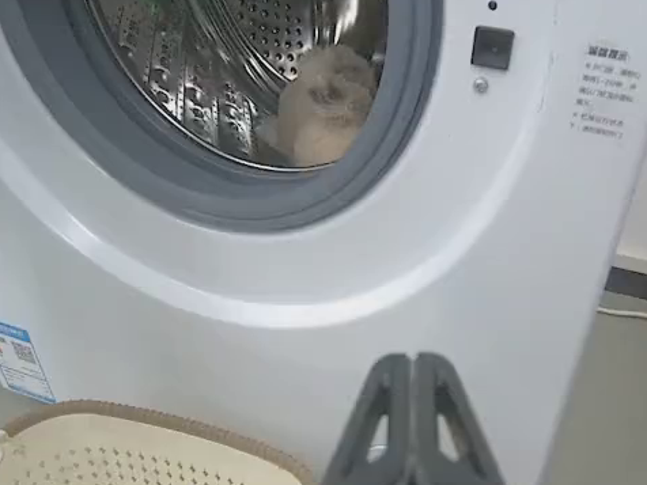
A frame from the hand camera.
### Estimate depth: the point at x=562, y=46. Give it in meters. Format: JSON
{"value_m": 0.353}

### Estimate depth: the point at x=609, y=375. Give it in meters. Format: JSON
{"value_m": 0.835}

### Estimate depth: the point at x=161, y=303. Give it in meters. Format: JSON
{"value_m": 0.592}

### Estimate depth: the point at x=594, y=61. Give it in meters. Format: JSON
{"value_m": 0.349}

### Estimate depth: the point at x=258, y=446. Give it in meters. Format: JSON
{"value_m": 0.557}

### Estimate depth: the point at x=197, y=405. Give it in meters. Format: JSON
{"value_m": 0.646}

